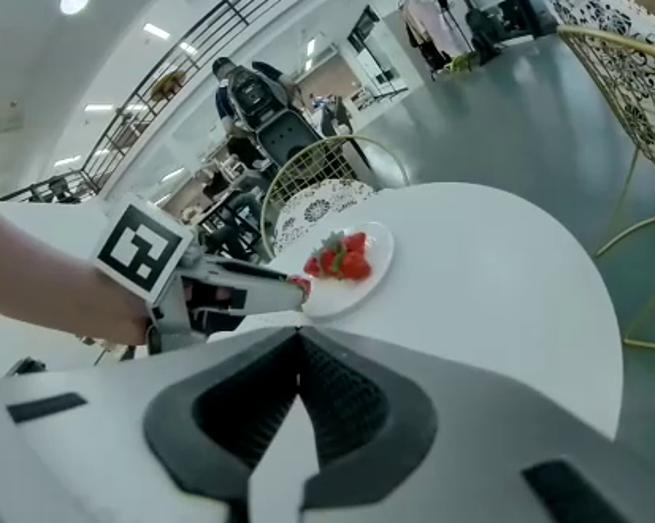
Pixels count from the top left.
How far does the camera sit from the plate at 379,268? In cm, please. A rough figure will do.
26 cm

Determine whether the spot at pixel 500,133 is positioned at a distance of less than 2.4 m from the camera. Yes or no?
Yes

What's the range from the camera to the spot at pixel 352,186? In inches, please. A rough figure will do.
33 in

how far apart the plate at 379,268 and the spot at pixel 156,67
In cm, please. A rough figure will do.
571 cm

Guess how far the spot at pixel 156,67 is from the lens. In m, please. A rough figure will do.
3.01 m

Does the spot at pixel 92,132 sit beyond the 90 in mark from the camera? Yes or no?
Yes

